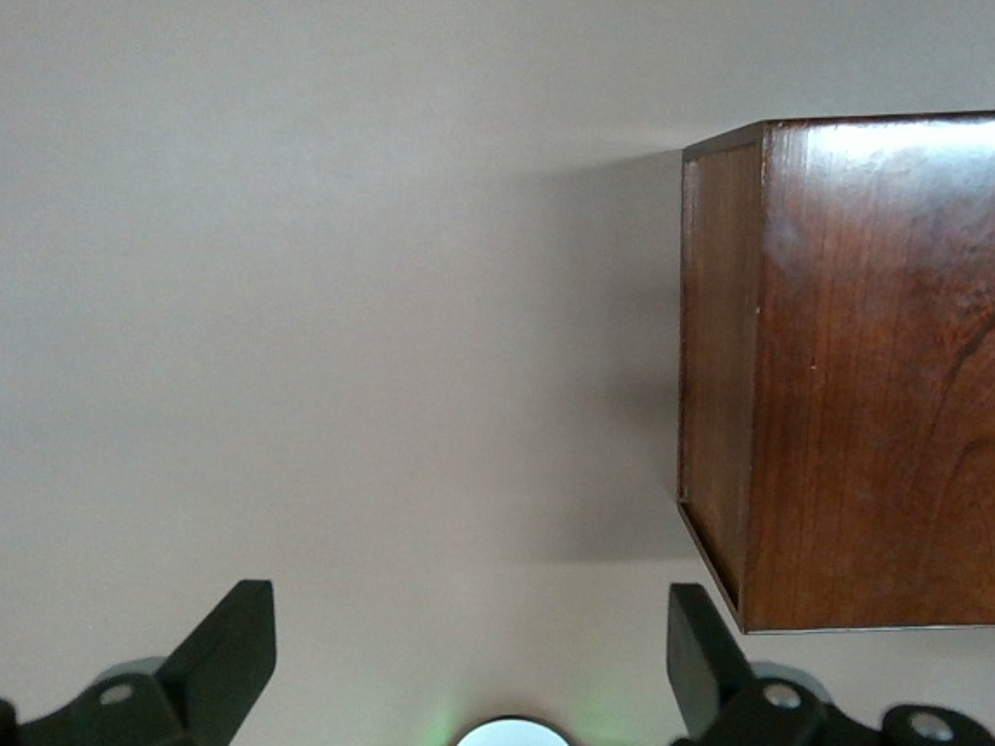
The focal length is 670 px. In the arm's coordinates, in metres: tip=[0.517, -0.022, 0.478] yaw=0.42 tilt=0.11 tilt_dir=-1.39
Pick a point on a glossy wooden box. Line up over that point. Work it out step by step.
Glossy wooden box: pixel (871, 315)
Spot straight below the gripper: (514, 333)
Gap right in the image: about 0.229 m
Gap up in the image: about 0.038 m
Image right, in the arm's axes = (cos(yaw), sin(yaw)) = (cos(0.42), sin(0.42)) = (0.913, 0.408)
Image up, in the arm's axes = (-sin(yaw), cos(yaw)) = (-0.408, 0.913)
Move = gap right * image right + gap up * image up = 0.229 * (0.913, 0.408) + 0.038 * (-0.408, 0.913) = (0.194, 0.128) m
Target = tip + move = (0.517, -0.022) + (0.194, 0.128) = (0.711, 0.106) m
Length of the move = sqrt(0.194^2 + 0.128^2) = 0.232 m
Lined up before the move (within 0.02 m)? 0.232 >= 0.02, so no
